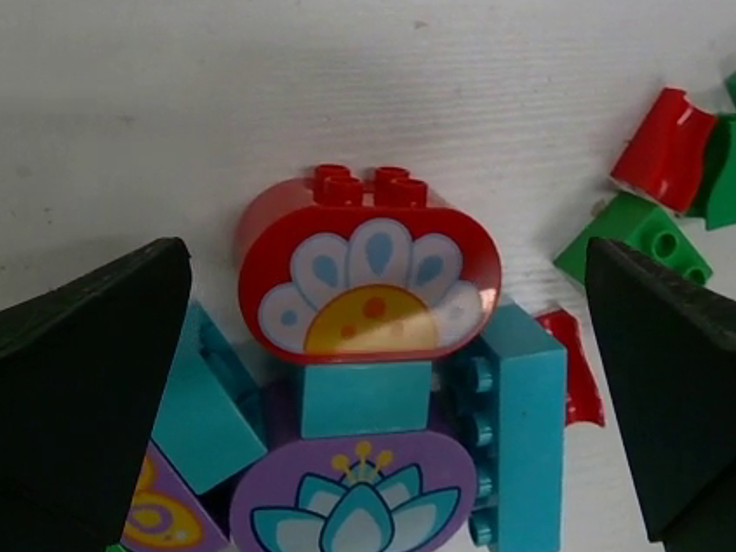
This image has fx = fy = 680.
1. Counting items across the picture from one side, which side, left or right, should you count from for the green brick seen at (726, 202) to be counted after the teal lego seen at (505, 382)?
Left
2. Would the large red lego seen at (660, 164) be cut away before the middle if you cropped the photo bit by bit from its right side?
Yes
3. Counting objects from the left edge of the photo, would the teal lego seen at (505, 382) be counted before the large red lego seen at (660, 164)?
Yes
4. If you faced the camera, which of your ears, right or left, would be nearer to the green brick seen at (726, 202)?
Left
